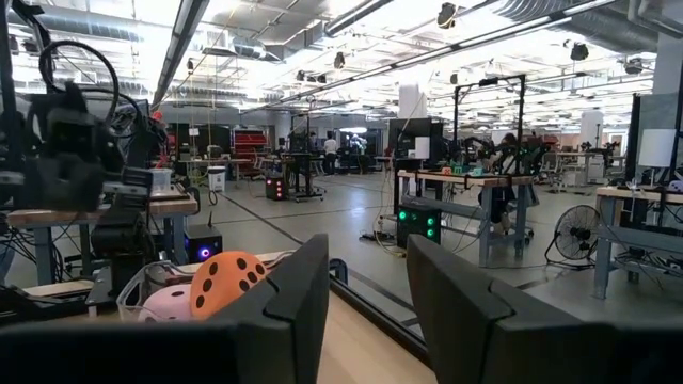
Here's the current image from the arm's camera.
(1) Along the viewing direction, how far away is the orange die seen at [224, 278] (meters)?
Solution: 0.444 m.
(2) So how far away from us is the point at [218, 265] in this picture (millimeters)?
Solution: 461 mm.
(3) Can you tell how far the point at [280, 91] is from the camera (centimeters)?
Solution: 589.8 cm.
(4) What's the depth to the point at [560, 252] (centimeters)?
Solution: 317.6 cm.
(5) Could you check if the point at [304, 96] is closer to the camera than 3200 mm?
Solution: No.
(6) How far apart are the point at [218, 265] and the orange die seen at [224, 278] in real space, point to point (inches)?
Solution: 1.0 in.
